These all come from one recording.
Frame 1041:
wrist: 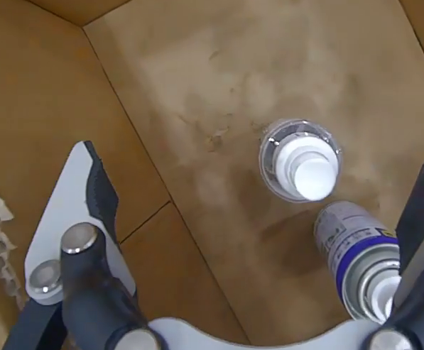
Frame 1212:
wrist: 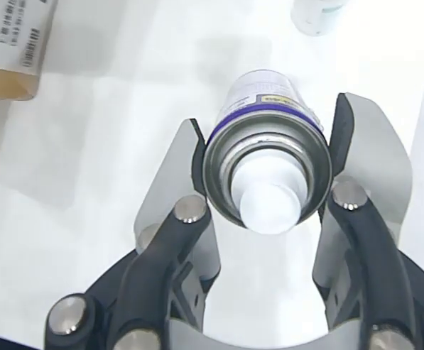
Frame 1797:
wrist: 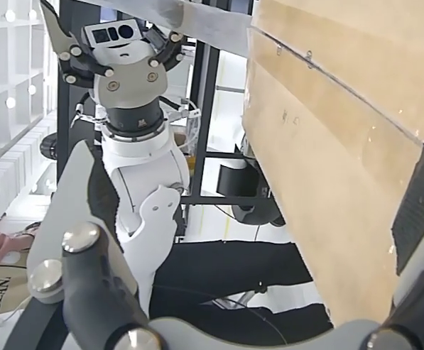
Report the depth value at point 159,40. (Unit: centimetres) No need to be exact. 34
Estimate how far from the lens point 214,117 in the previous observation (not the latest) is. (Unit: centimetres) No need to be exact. 30
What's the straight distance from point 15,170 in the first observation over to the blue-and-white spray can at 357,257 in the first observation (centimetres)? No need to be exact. 15
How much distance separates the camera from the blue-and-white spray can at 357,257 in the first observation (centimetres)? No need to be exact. 16
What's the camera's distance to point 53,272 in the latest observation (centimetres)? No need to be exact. 8
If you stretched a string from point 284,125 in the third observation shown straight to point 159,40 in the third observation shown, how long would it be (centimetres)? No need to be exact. 16
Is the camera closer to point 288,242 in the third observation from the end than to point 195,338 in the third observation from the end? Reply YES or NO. NO.
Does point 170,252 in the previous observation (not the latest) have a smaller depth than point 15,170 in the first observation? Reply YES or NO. YES.
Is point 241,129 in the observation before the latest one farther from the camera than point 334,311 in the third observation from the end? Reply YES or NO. NO.
